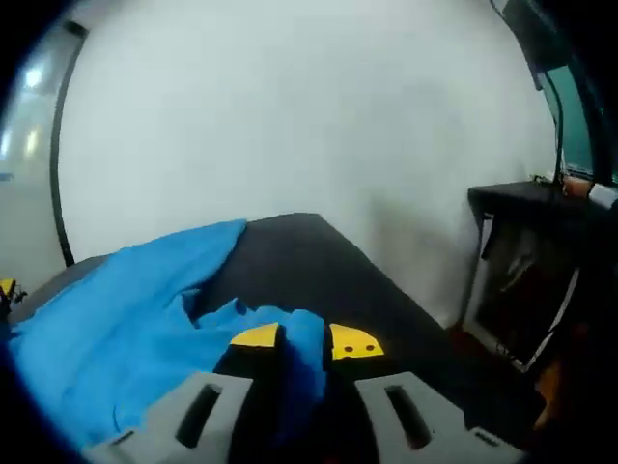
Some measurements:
The point at (342, 238) closer than the black table at (319, 261)? Reply YES or NO.
NO

farther from camera: the point at (421, 258) or the point at (395, 78)?
point at (421, 258)

Compute the depth of the point at (436, 207) in camera coordinates. Answer in centimeters. Leave out the unit.
68.1

